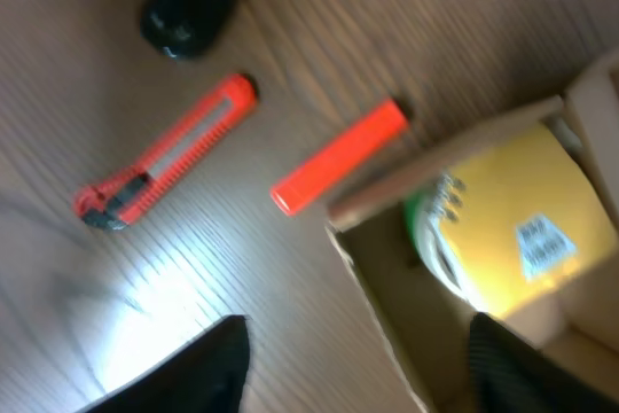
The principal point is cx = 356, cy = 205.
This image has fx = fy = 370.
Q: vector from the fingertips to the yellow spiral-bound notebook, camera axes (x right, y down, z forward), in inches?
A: (3.4, -0.8, 3.7)
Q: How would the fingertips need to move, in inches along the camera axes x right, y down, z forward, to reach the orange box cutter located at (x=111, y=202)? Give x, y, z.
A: (-6.6, -1.4, 6.2)
